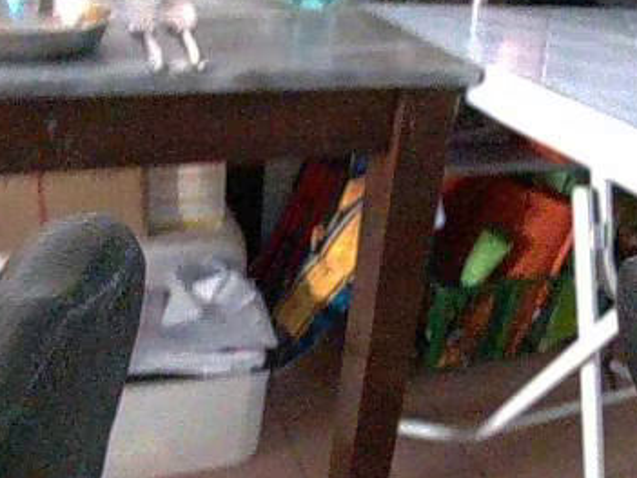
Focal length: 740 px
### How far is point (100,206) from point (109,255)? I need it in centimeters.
~111.8 centimeters.

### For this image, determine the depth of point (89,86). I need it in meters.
~0.598 meters.

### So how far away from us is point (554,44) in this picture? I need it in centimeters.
~85.7 centimeters.

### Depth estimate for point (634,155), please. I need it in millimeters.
~573 millimeters.

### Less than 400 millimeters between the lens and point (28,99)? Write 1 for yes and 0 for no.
0

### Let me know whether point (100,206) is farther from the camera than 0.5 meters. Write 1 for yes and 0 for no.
1

